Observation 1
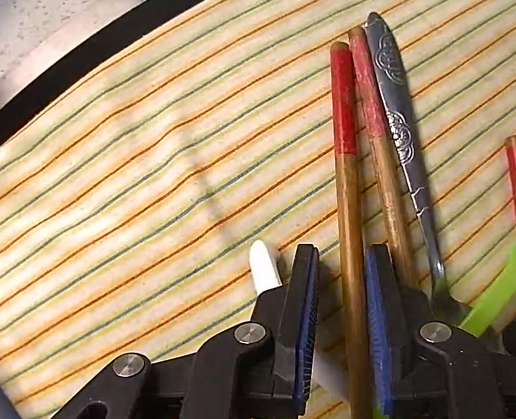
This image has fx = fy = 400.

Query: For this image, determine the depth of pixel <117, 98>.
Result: 5.7 inches
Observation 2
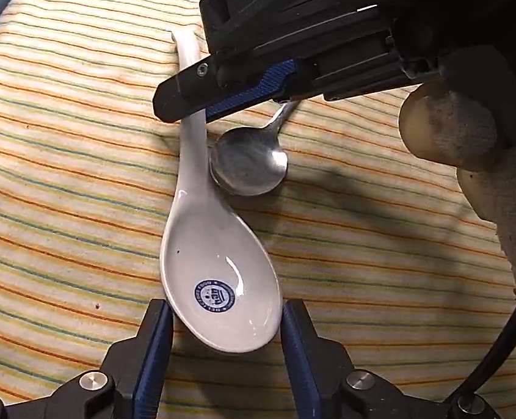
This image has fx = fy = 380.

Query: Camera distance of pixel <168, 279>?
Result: 4.7 inches
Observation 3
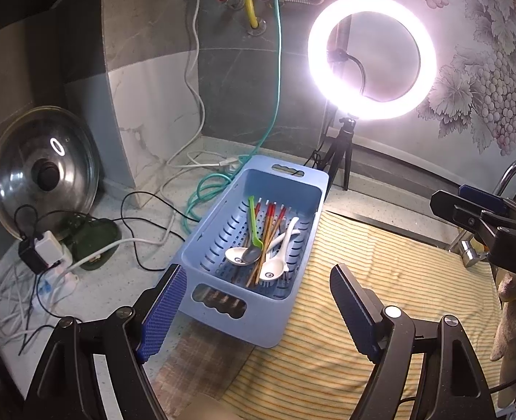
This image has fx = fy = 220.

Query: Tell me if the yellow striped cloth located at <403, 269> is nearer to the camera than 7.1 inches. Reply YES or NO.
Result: NO
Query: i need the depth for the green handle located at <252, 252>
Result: 15.0 inches
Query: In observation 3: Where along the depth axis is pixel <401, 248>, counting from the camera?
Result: 15.6 inches
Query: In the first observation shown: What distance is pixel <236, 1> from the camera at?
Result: 5.7 inches
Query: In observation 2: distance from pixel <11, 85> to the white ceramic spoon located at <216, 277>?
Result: 5.4 inches
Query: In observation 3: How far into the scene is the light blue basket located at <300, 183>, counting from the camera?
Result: 17.9 inches
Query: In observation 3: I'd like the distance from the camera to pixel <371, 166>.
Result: 20.9 inches
